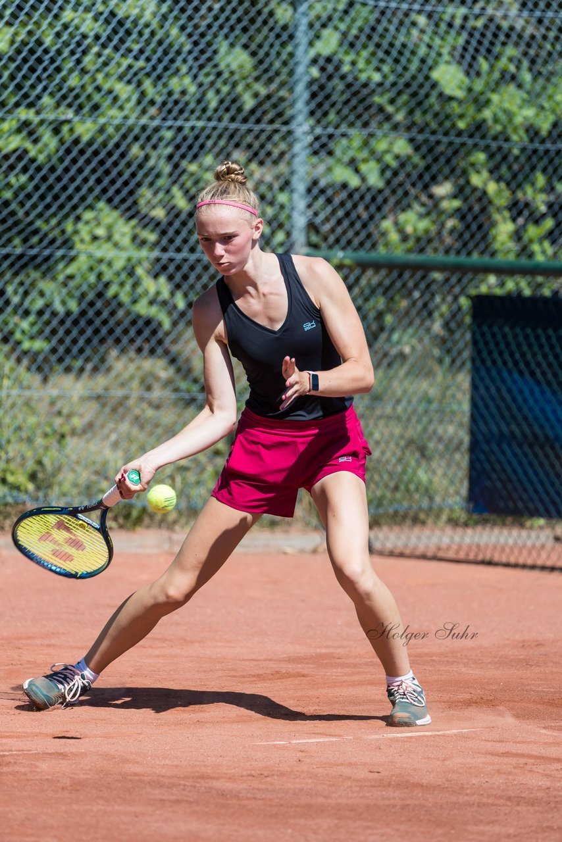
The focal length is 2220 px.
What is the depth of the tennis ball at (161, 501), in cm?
774.6
